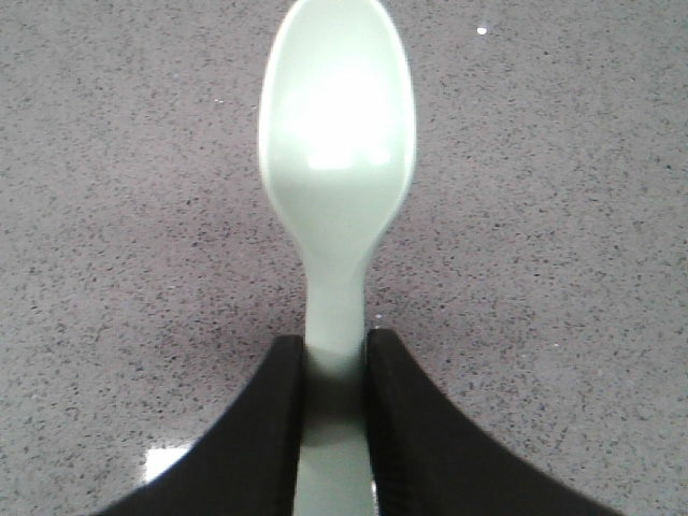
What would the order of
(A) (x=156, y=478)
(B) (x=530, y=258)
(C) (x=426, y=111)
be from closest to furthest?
(A) (x=156, y=478), (B) (x=530, y=258), (C) (x=426, y=111)

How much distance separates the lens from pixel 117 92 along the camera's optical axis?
36.1 cm

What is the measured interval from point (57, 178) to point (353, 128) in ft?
0.98

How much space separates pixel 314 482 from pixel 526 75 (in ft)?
1.12

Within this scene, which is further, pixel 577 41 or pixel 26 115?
pixel 577 41

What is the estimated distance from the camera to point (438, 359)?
0.33 m

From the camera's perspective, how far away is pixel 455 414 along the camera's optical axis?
8.5cm

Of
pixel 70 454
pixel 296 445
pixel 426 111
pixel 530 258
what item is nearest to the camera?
pixel 296 445

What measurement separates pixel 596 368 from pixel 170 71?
337 mm

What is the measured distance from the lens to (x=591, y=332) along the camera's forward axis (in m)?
0.34

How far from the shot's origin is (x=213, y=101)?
0.36 meters

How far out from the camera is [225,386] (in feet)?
1.04

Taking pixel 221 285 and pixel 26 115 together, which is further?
pixel 26 115

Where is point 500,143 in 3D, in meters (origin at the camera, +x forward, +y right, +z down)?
(0.365, 0.115, -0.063)

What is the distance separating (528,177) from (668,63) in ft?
0.47

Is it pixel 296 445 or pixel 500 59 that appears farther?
pixel 500 59

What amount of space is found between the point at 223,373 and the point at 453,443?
26.1 cm

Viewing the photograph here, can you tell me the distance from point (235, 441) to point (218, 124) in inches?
12.08

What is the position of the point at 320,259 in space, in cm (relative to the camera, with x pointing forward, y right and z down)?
(11.0, -0.2, 0.5)

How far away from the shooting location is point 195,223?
13.37 inches

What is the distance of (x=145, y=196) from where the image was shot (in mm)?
343

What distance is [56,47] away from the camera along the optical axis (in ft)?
1.21

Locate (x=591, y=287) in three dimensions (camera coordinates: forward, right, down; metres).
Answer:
(0.343, 0.166, 0.033)
